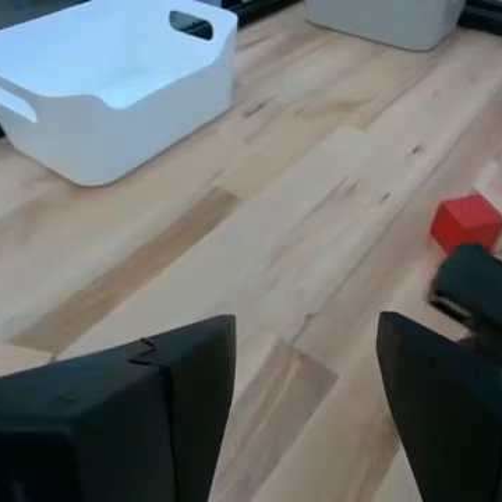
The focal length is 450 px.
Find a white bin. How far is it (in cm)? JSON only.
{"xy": [71, 112], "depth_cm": 30.7}
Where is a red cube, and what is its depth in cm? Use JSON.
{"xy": [469, 222], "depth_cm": 29.4}
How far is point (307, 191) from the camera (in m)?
0.360
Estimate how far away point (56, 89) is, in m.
0.421
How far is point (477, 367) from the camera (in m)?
0.075
